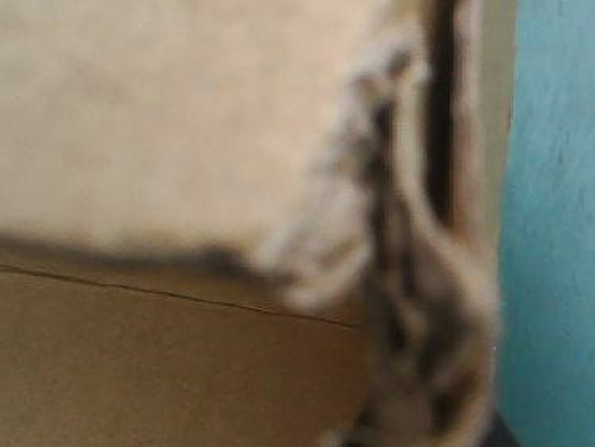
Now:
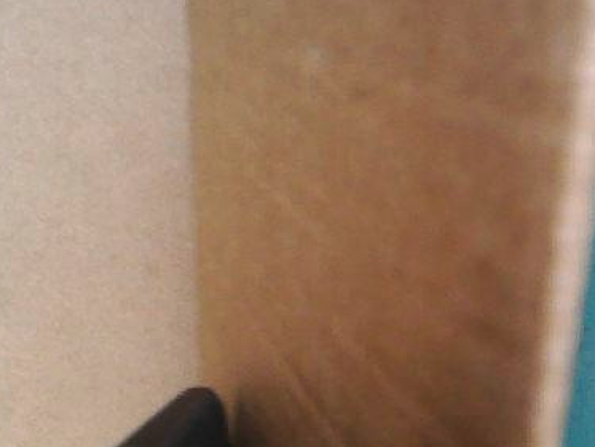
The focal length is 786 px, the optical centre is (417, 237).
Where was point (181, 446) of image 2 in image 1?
on the gripper
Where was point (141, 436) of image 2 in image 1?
on the gripper
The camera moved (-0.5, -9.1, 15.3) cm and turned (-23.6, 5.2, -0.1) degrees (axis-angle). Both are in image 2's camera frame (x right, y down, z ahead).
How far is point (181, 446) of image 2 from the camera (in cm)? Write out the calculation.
Same point in image 1: it moves with the camera, so can't triangulate
Depth by eye ≈ 10.0 cm
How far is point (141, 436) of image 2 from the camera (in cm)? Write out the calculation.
Same point in image 1: it moves with the camera, so can't triangulate
Depth by eye ≈ 10.1 cm
